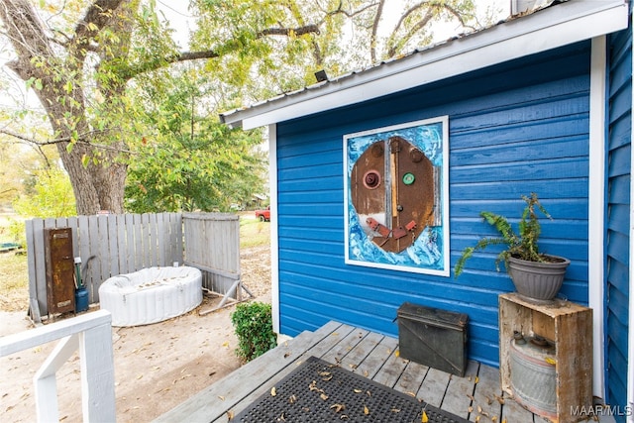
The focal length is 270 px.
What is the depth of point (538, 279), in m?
1.516
